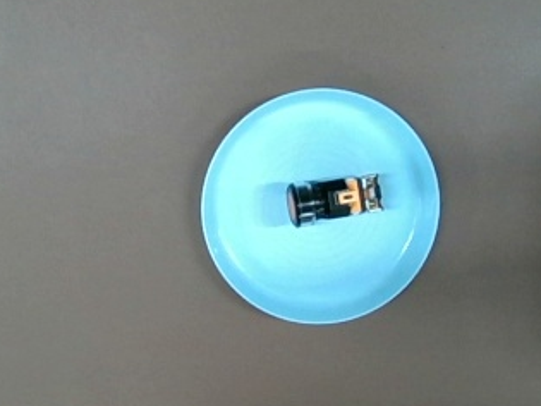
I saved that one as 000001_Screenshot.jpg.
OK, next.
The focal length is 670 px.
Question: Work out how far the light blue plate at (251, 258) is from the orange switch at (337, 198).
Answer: It's about 91 millimetres.

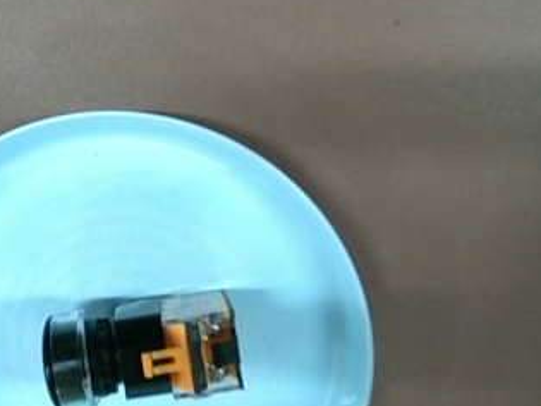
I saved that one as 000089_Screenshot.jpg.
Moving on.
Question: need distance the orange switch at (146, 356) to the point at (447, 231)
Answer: Estimated: 121 millimetres.

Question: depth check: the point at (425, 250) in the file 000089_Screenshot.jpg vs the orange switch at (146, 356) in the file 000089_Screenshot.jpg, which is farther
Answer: The farther one is the point at (425, 250) in the file 000089_Screenshot.jpg.

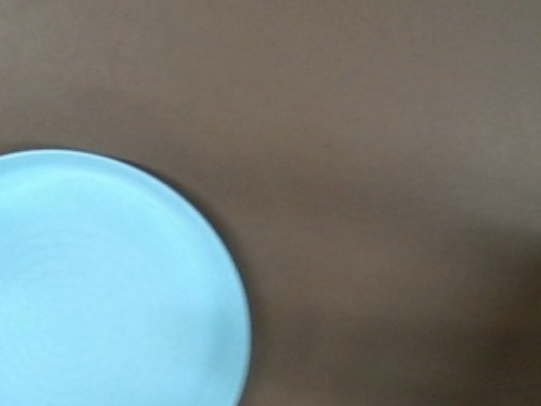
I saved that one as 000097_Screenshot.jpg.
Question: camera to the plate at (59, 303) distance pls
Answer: The camera is 325 millimetres from the plate at (59, 303).

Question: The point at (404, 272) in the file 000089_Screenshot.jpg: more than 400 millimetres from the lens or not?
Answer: no

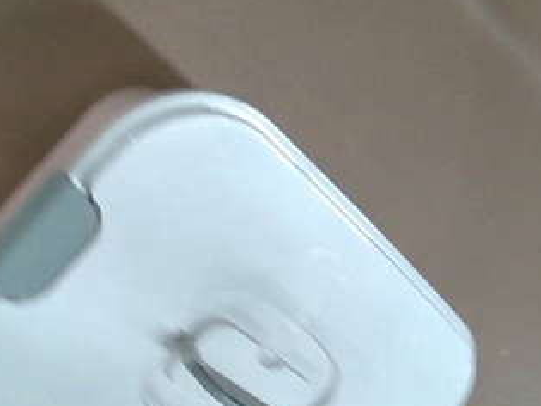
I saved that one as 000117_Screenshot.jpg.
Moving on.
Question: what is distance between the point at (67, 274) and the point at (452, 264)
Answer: Somewhere around 418 millimetres.

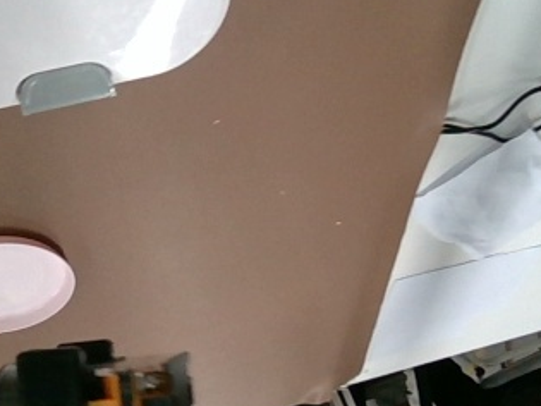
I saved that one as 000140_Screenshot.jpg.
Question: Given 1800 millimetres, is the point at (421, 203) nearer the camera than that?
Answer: yes

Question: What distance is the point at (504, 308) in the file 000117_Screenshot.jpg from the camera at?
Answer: Looks like 692 millimetres.

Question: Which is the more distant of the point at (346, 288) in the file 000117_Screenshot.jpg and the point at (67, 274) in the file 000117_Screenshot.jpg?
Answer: The point at (346, 288) in the file 000117_Screenshot.jpg, I'd say.

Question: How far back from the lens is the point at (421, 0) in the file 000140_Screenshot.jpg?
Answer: Roughly 696 millimetres.

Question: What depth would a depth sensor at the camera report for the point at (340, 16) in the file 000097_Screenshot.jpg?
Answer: About 323 millimetres from the camera.

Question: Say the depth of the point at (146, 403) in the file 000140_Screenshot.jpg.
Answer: 283 millimetres.

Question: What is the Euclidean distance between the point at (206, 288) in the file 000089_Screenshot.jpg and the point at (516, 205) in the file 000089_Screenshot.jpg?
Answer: About 119 millimetres.

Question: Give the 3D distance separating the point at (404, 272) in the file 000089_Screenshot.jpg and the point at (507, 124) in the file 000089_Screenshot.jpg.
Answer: 65 millimetres

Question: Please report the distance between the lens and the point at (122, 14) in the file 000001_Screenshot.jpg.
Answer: It's 518 millimetres away.

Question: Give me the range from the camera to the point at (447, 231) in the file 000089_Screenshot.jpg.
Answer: The camera is 256 millimetres from the point at (447, 231) in the file 000089_Screenshot.jpg.

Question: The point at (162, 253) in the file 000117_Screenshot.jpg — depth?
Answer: Maybe 339 millimetres.

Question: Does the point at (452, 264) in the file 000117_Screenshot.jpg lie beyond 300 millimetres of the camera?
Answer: yes

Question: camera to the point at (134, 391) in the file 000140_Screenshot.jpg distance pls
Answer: It's roughly 284 millimetres from the lens.

